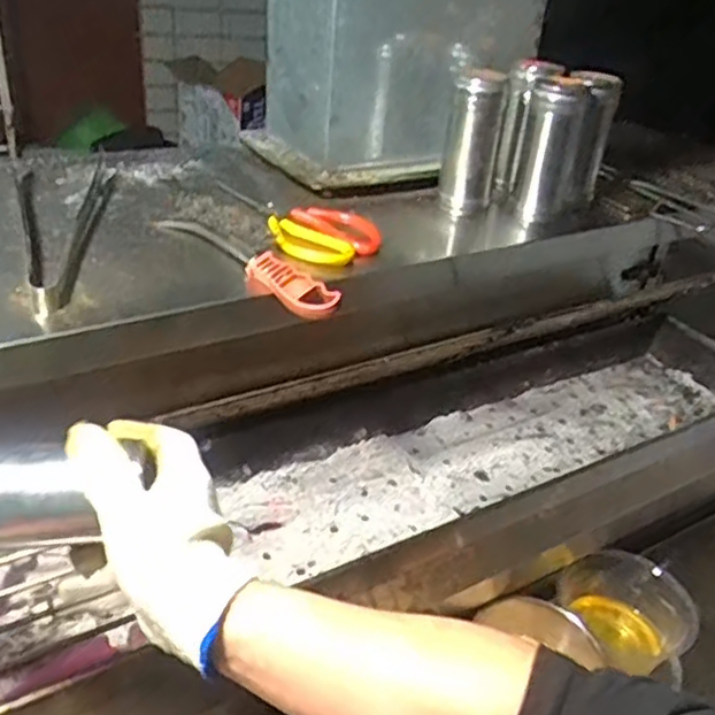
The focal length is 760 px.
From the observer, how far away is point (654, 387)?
1.158 meters

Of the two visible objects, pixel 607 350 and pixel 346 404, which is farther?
pixel 607 350

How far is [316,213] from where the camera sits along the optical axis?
795mm

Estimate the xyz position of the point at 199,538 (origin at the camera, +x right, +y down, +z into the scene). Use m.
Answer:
(-0.091, 0.104, 0.434)

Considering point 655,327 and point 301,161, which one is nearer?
point 301,161

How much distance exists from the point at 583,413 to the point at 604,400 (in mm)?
57

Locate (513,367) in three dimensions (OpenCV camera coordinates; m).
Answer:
(0.216, 0.014, 1.048)

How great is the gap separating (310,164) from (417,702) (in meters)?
0.652

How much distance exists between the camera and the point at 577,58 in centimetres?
116.6

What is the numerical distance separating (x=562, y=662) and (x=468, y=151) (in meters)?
0.579

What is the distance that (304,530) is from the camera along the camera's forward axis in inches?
31.14

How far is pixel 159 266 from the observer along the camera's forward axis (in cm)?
68.6

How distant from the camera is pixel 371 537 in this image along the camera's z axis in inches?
31.88

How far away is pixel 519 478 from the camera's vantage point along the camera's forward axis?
923 mm

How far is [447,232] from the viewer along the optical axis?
90.4cm

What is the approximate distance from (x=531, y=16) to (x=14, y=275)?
0.678m

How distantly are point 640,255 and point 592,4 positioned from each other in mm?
367

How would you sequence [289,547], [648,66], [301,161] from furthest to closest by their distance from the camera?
[648,66] → [301,161] → [289,547]

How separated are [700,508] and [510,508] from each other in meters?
0.415

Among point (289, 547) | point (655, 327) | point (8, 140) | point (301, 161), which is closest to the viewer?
point (289, 547)

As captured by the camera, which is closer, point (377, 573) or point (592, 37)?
point (377, 573)

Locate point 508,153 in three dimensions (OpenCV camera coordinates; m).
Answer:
(0.178, -0.241, 0.891)

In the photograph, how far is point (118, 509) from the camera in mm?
422
